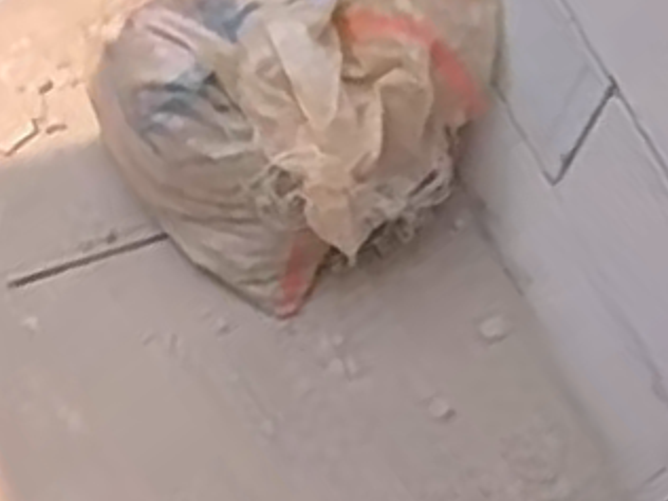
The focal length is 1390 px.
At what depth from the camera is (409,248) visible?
5.239 ft

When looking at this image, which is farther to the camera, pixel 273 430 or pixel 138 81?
pixel 273 430

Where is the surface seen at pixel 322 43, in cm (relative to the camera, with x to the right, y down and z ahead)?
(-1.1, -19.8, 132.7)

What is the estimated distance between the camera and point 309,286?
5.025 feet

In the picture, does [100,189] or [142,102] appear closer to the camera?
[142,102]

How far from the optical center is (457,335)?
1.568 metres

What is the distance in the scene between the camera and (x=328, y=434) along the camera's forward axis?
1.502 meters

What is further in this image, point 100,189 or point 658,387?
point 100,189

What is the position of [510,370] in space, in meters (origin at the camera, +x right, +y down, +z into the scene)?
(0.189, 0.128, 1.557)

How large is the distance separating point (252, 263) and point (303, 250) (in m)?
0.056

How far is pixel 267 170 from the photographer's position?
1.343 metres

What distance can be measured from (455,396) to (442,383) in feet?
0.063

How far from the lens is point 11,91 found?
5.272 feet

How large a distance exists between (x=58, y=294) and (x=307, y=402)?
292mm

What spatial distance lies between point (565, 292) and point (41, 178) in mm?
577

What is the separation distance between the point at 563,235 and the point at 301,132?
0.304m

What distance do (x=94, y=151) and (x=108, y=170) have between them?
2.7 centimetres

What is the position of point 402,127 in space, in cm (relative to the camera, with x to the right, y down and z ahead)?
(6.6, -11.9, 135.4)

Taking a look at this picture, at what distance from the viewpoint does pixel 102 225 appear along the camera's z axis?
1533 mm

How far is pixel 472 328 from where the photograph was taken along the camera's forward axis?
1.574 metres

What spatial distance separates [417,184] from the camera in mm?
1434
